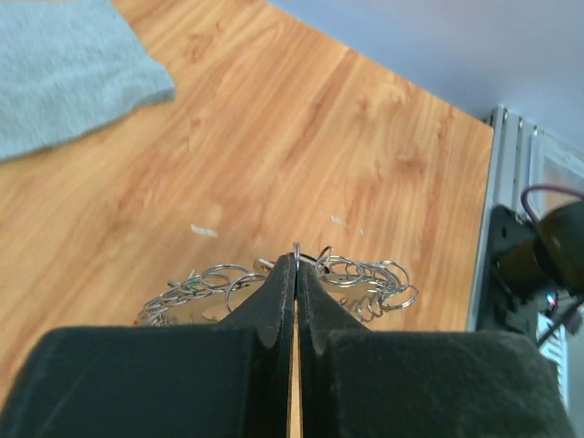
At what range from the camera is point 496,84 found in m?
0.566

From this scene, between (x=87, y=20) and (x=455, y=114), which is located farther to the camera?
(x=455, y=114)

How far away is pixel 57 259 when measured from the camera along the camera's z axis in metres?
0.305

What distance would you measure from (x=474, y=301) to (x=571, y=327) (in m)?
0.140

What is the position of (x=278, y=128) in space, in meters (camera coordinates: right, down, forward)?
(-0.016, -0.110, 0.437)

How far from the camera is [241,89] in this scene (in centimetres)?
44.8

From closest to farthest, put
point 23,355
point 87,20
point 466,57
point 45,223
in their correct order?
point 23,355 → point 45,223 → point 87,20 → point 466,57

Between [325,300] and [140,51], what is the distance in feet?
1.385

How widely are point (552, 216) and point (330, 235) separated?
218 millimetres

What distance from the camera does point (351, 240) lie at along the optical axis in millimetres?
394

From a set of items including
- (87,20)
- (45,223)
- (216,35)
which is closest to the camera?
(45,223)

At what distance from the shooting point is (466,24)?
1.683 feet

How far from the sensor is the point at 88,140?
361 mm

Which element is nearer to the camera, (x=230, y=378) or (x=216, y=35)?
(x=230, y=378)

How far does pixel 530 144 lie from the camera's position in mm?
569

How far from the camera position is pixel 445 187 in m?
0.472

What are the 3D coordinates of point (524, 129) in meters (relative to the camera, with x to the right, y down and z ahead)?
(0.387, -0.150, 0.585)

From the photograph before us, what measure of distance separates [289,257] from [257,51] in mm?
421

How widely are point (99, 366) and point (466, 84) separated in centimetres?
67.3

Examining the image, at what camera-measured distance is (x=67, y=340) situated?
0.112ft

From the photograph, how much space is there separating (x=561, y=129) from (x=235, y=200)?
564mm

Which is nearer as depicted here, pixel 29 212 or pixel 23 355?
pixel 23 355

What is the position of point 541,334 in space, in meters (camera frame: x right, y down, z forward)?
(0.285, 0.132, 0.399)
